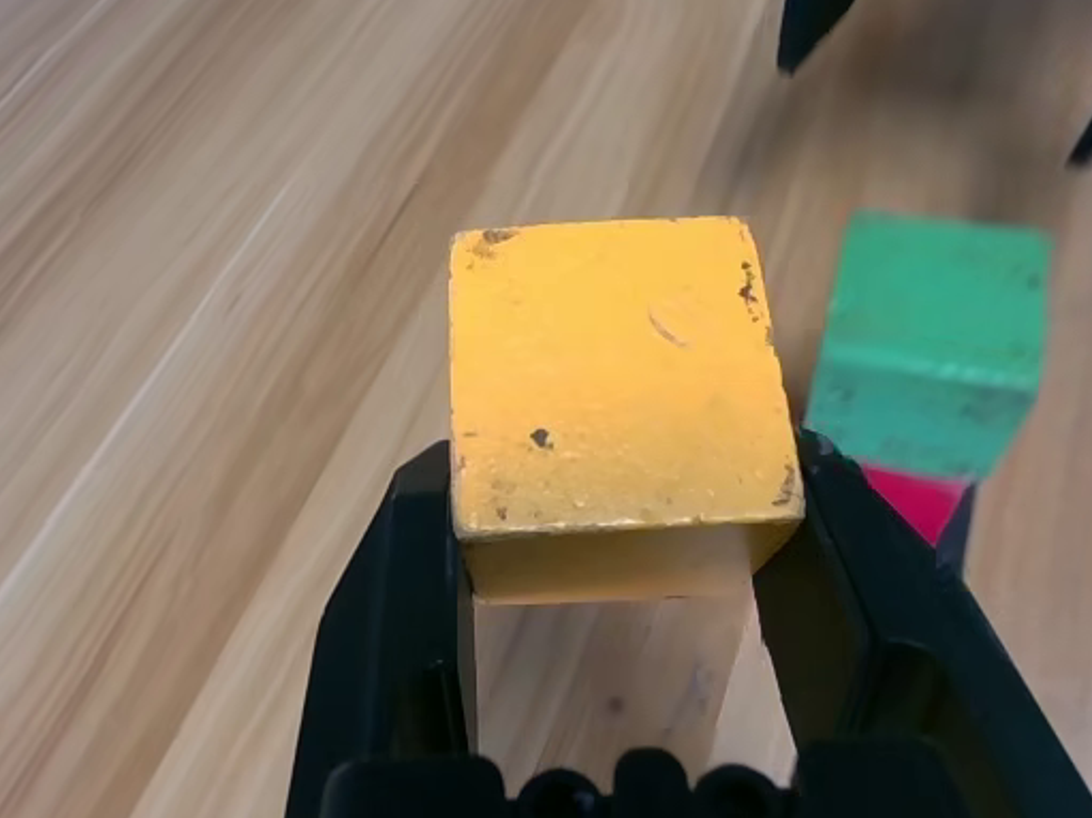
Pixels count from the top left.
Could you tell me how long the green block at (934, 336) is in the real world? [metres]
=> 0.055
